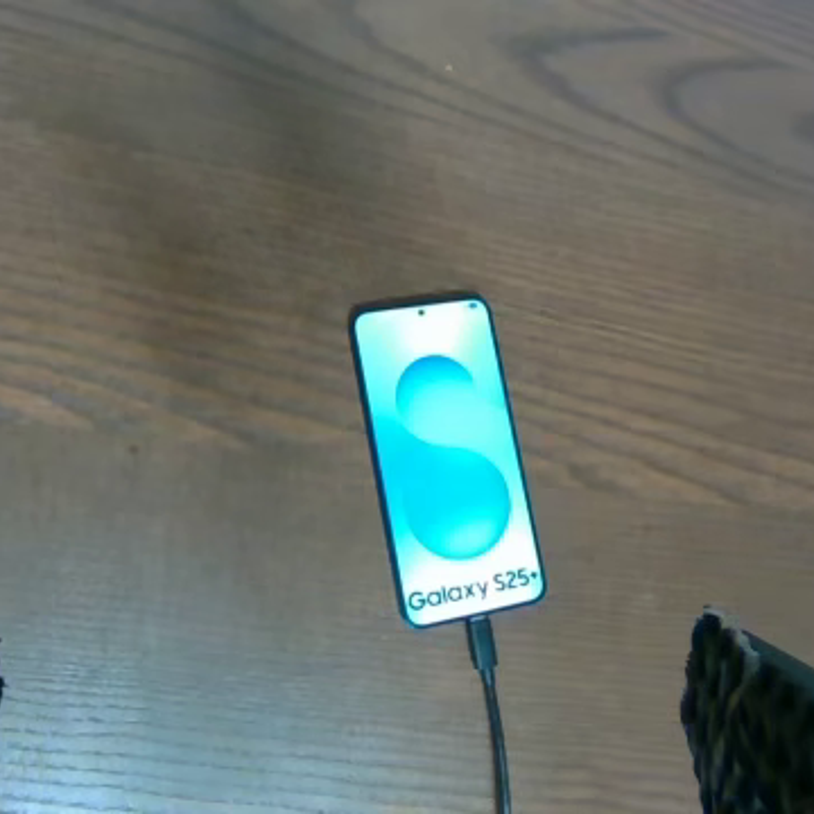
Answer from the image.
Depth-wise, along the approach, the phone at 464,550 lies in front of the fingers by 22.0 centimeters.
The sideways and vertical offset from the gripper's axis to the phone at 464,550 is 5.7 centimeters right and 14.8 centimeters down.
